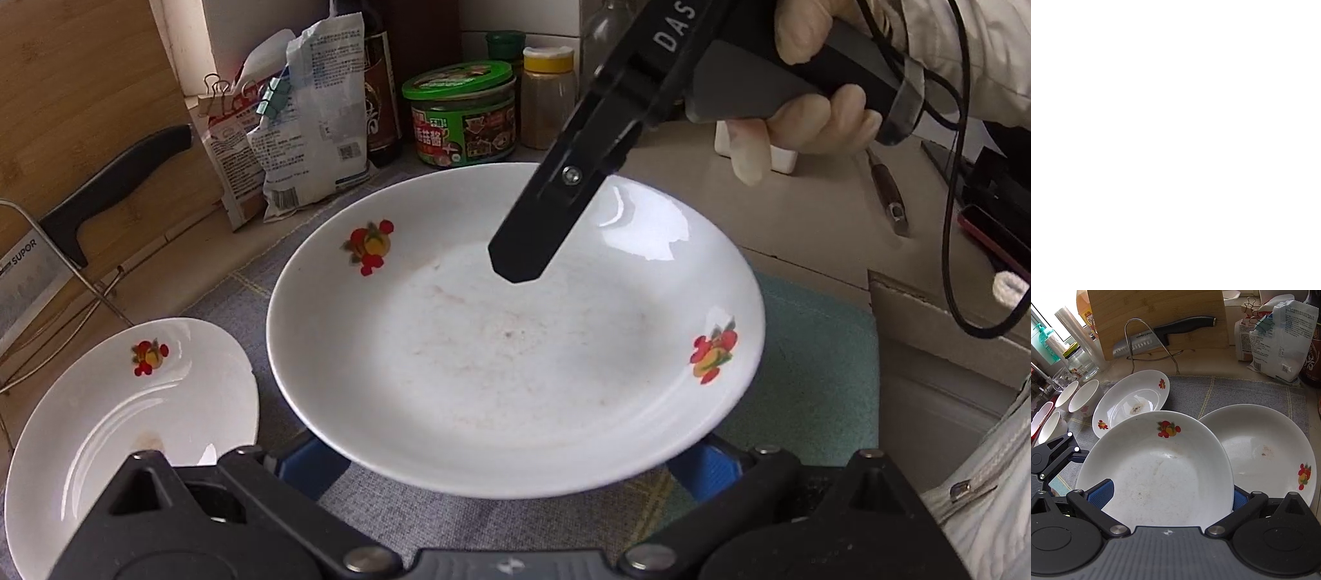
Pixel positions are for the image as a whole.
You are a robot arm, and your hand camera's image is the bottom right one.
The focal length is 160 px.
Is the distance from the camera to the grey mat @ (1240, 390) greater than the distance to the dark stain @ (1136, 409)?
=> no
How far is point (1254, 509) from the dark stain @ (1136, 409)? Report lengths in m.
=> 0.295
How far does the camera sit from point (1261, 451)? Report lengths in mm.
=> 200
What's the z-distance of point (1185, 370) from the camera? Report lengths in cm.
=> 34.7
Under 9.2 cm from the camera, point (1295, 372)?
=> no
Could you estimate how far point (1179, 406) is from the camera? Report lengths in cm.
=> 29.5
